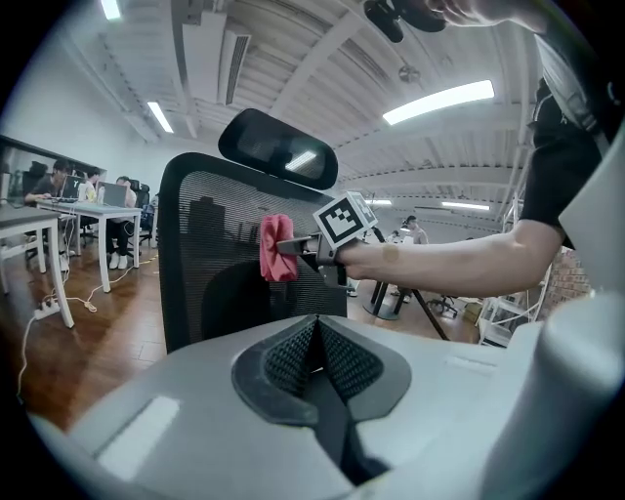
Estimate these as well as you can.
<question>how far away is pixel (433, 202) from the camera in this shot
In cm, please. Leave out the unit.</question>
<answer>378.1</answer>
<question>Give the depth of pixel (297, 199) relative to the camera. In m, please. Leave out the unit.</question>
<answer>0.383</answer>
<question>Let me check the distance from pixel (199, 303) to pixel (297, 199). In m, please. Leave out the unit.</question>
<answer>0.323</answer>
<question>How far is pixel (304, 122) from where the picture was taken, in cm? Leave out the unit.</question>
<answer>234.9</answer>
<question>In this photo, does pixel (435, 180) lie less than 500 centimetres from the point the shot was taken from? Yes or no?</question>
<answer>yes</answer>
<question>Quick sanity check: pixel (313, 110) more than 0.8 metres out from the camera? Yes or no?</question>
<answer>yes</answer>
